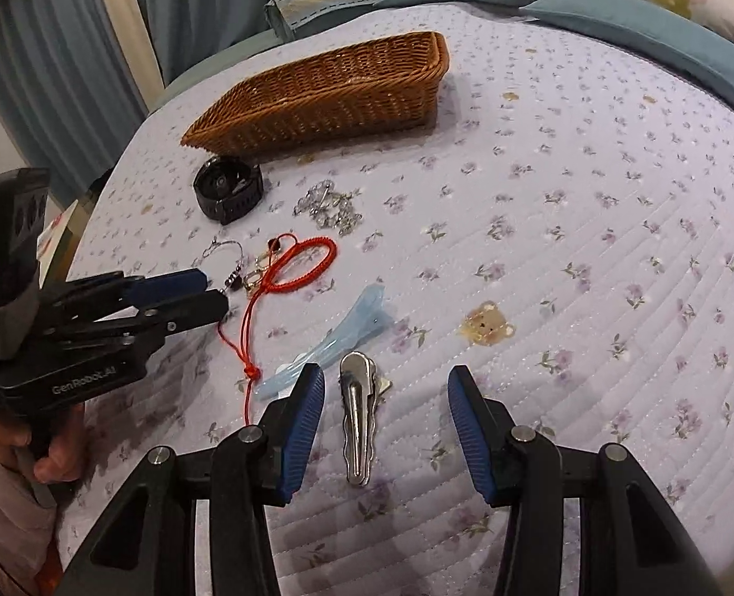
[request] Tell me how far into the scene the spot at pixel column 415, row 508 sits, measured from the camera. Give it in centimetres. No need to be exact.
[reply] 10 centimetres
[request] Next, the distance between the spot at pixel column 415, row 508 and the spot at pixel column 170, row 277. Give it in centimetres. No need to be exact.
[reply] 19 centimetres
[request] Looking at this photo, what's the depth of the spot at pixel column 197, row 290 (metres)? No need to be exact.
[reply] 0.20 metres
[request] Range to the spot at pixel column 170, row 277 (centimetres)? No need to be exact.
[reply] 18 centimetres
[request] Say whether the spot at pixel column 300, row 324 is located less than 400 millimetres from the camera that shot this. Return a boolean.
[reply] True
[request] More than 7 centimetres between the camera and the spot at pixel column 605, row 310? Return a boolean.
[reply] True
